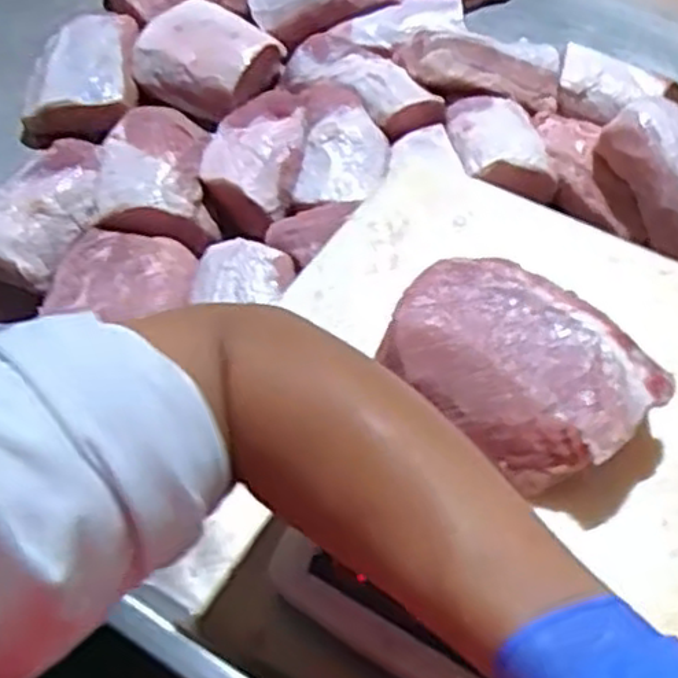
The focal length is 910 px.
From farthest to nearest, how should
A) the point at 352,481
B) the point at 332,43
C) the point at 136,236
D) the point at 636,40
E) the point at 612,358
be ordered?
the point at 636,40, the point at 332,43, the point at 136,236, the point at 612,358, the point at 352,481

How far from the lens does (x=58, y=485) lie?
31.9 cm

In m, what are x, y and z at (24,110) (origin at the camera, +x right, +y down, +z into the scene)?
(-0.345, -0.252, 1.016)

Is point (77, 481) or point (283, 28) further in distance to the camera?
point (283, 28)

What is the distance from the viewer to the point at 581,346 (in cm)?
57.4

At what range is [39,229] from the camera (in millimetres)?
859

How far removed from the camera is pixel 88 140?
95.9 cm

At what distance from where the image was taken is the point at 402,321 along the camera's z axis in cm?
58.7

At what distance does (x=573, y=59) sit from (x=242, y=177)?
1.264ft

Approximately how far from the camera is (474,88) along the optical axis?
0.934 metres

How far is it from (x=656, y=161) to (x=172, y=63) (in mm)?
527

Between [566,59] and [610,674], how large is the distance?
80.5 centimetres

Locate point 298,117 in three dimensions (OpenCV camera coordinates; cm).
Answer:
(-4.0, -22.4, 91.3)

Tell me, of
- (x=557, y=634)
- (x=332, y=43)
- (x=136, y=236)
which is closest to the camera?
(x=557, y=634)

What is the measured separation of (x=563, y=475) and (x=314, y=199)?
1.370 feet

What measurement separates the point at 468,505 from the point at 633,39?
933mm

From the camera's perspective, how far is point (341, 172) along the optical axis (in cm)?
88.6

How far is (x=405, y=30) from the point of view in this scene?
102.7 cm

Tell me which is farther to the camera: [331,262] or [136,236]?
[136,236]

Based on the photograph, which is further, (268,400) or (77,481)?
(268,400)

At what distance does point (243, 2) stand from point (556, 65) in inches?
14.86

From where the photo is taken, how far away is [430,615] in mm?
334

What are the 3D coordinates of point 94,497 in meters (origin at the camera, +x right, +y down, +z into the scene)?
(-0.084, 0.054, 0.326)
